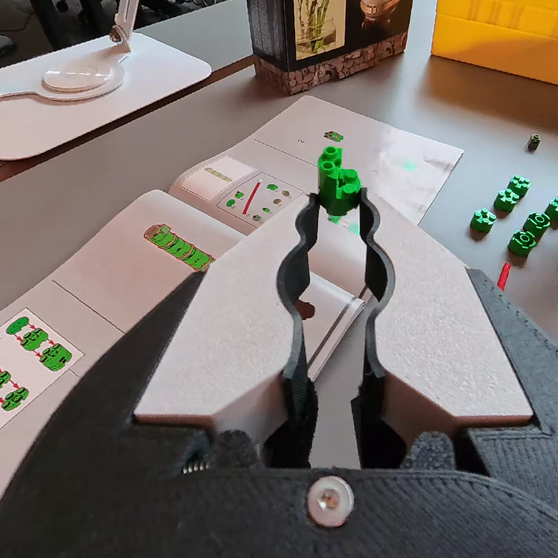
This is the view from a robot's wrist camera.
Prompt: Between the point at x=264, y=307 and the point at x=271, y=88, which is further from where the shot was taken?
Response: point at x=271, y=88

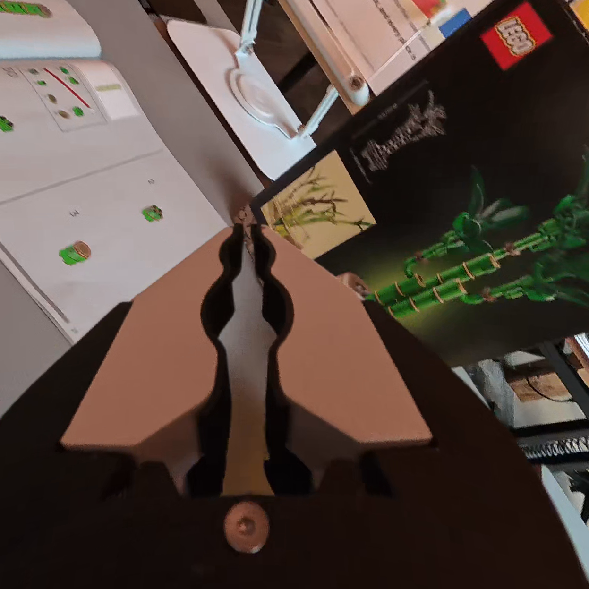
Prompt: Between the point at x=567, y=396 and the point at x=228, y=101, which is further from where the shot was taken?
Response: point at x=567, y=396

